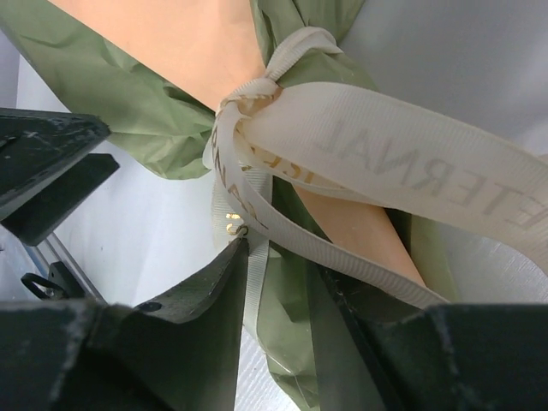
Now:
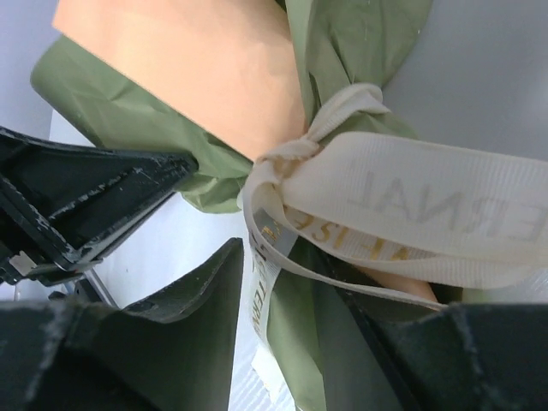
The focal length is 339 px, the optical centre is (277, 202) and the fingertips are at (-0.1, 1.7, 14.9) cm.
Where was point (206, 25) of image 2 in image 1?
out of view
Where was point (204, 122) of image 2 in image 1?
[162, 71]
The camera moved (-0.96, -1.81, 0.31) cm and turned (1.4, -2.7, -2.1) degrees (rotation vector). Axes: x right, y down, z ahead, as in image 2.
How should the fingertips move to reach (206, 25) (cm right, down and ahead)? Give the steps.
Same point in image 1: out of view, so can't triangulate
Depth ≈ 13.0 cm
Right of the camera = (x − centre x) × depth / focal length = (206 − 277) × 13.0 / 339 = -2.7 cm
Down from the camera = (y − centre y) × depth / focal length = (25 − 202) × 13.0 / 339 = -6.8 cm
Offset = (right, down, depth) − fingertips = (-2.7, -6.8, 13.0) − (-0.1, 1.7, 14.9) = (-2.6, -8.5, -1.9) cm
Between the fingers? no
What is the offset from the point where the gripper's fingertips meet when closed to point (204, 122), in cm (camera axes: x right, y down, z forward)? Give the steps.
Same point in image 1: (162, 71)
Lens distortion: small
With the camera's turn undone = (162, 71) rotated by (-1.4, 2.7, 2.1) degrees = (185, 78)
Parallax in y = 78 − 122 = -44 px
Pixels from centre = 78 − 202 = -124 px
Depth = (focal length × move down − pixels from centre × move ahead) / parallax = (339 × (-1.81) − (-124) × 0.31) / (-44) = (-613.59 − (-38.44)) / (-44) = -575.15 / (-44) = 13.1 cm
Right of the camera = (x − centre x) × depth / focal length = (204 − 277) × 13.1 / 339 = -2.8 cm
Down from the camera = (y − centre y) × depth / focal length = (122 − 202) × 13.1 / 339 = -3.1 cm
Offset = (right, down, depth) − fingertips = (-2.8, -3.1, 13.1) − (-0.1, 1.7, 14.9) = (-2.7, -4.8, -1.8) cm
Between the fingers? no
